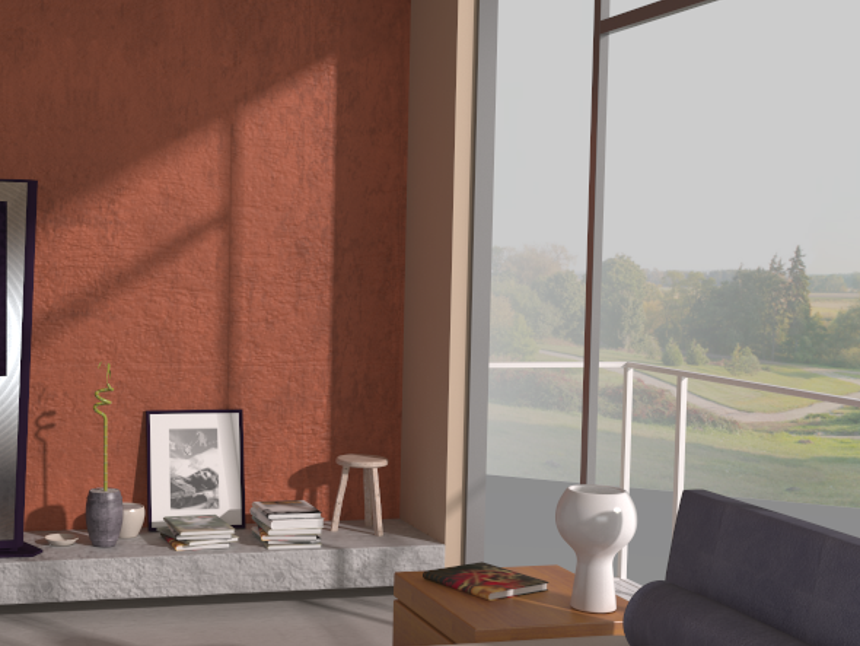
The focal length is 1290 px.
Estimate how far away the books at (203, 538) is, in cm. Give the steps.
Edges: (161, 536), (236, 540)
Physical span ≈ 33.5 cm
Apparent span = √((236 − 161)² + (540 − 536)²) = 75 px
Distance from the camera = focal length × physical span ÷ apparent span = 1290 × 33.5 ÷ 75 = 576.2 cm
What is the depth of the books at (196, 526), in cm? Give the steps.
Edges: (158, 528), (232, 527)
Physical span ≈ 32.7 cm
Apparent span = √((232 − 158)² + (528 − 527)²) = 74 px
Distance from the camera = focal length × physical span ÷ apparent span = 1290 × 32.7 ÷ 74 = 570.0 cm
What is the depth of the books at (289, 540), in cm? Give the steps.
Edges: (260, 541), (320, 542)
Physical span ≈ 27.3 cm
Apparent span = √((320 − 260)² + (542 − 541)²) = 60 px
Distance from the camera = focal length × physical span ÷ apparent span = 1290 × 27.3 ÷ 60 = 587.0 cm
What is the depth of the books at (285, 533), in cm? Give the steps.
Edges: (257, 533), (319, 536)
Physical span ≈ 28.0 cm
Apparent span = √((319 − 257)² + (536 − 533)²) = 62 px
Distance from the camera = focal length × physical span ÷ apparent span = 1290 × 28.0 ÷ 62 = 582.6 cm
